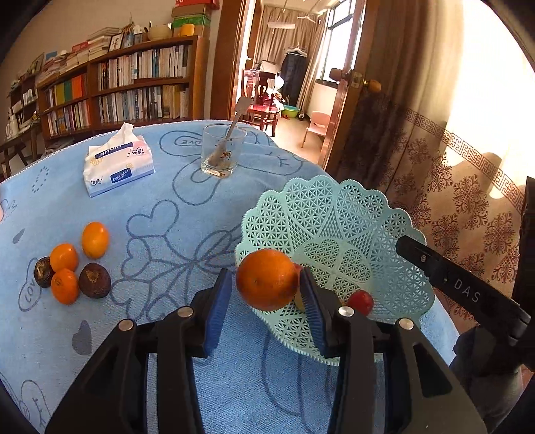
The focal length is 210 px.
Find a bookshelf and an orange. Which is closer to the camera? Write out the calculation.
Bookshelf: pixel (127, 85), depth: about 86.3 cm
Orange: pixel (266, 276), depth: about 10.7 cm
Depths: 10.7 < 86.3
Closer: orange
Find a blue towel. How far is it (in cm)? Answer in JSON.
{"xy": [173, 222], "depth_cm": 24.3}
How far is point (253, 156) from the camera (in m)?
0.39
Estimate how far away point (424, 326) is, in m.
0.16
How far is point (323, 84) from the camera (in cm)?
327.7
